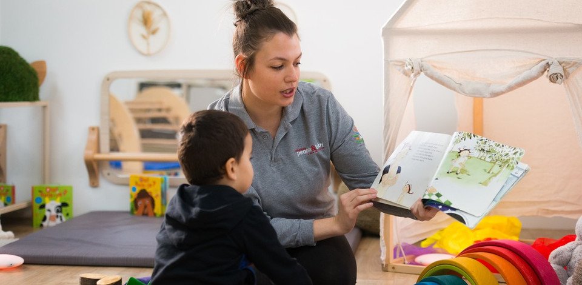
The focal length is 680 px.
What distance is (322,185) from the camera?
6.43 feet

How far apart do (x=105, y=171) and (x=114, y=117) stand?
0.99ft

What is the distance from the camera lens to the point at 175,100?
3674 millimetres

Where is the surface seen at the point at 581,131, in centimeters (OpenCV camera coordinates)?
(100, -4, 235)

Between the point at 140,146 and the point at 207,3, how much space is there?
33.2 inches

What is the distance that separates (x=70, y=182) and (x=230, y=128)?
2577mm

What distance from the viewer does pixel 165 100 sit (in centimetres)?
368

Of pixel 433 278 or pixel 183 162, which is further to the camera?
pixel 433 278

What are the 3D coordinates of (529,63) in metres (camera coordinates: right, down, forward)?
(0.85, -0.28, 2.43)

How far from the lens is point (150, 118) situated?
3660mm

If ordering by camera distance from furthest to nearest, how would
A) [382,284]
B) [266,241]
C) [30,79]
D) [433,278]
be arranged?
[30,79]
[382,284]
[433,278]
[266,241]

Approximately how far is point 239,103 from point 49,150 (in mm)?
2182

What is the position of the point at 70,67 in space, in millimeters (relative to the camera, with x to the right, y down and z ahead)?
(-1211, -411, 3752)

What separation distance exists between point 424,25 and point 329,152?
0.84 m

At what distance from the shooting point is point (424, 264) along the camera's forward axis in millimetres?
2727

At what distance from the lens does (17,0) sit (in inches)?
148

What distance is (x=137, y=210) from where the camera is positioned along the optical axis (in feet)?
11.8

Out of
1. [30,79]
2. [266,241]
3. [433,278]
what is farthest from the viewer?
[30,79]

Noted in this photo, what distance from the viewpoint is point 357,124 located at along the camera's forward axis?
3545 millimetres

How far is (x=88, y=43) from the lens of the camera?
147 inches

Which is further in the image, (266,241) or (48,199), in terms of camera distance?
(48,199)

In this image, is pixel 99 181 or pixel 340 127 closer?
pixel 340 127

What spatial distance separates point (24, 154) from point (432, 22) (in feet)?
7.92
